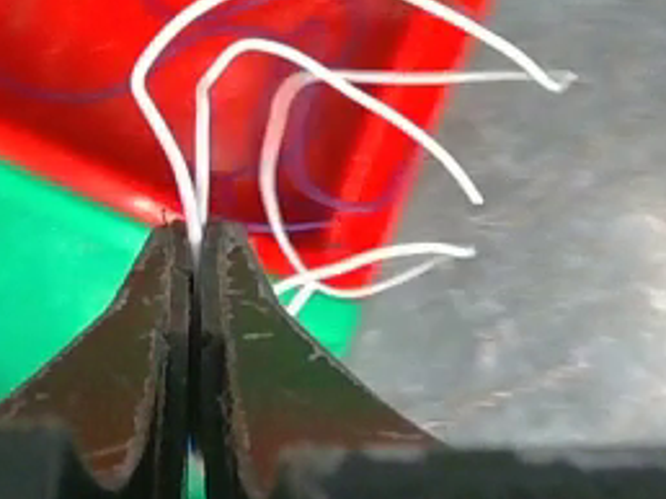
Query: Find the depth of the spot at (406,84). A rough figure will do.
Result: 34 centimetres.
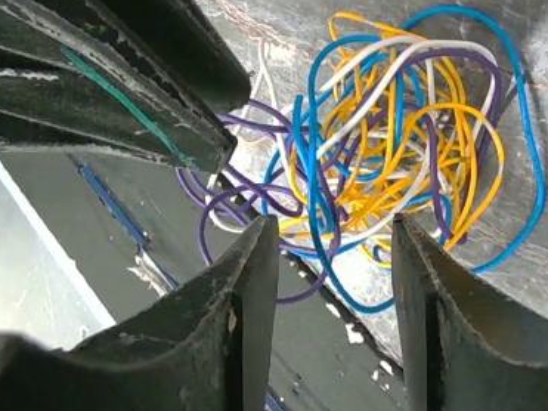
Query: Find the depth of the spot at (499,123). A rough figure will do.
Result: 16 centimetres.
